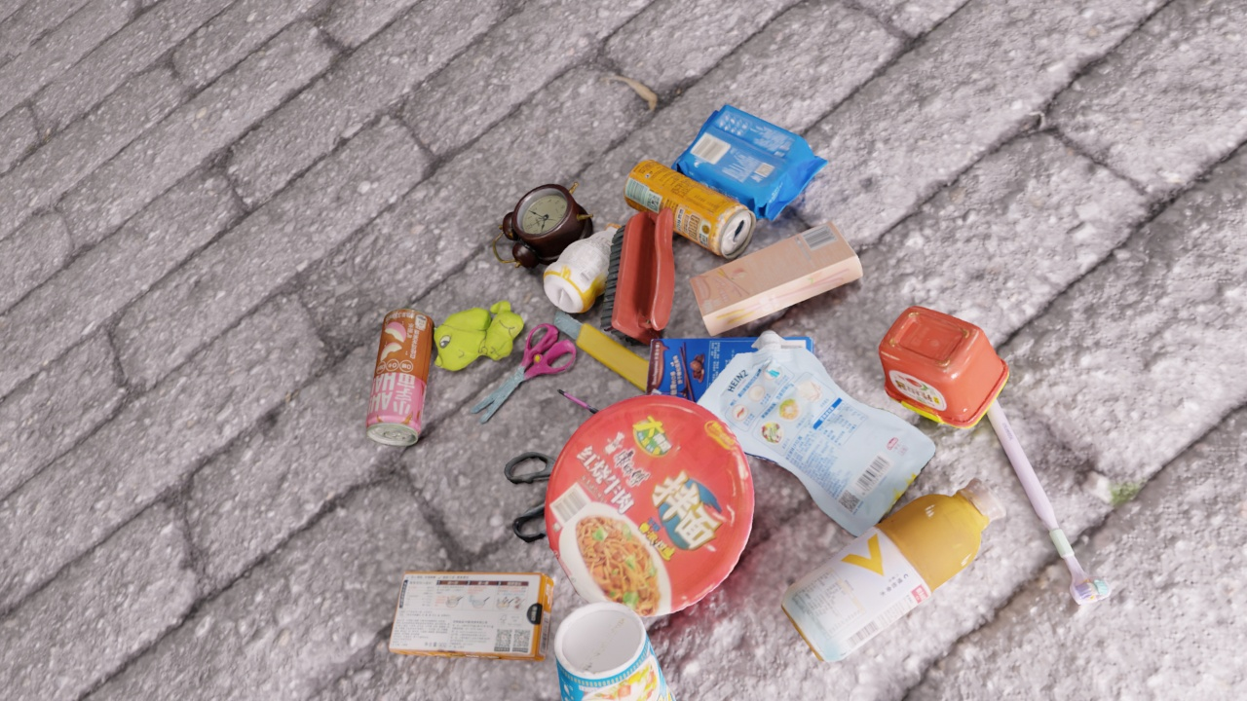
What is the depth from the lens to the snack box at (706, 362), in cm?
85.4
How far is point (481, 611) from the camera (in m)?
0.823
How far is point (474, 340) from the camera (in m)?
0.975
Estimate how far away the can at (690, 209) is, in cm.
96.0
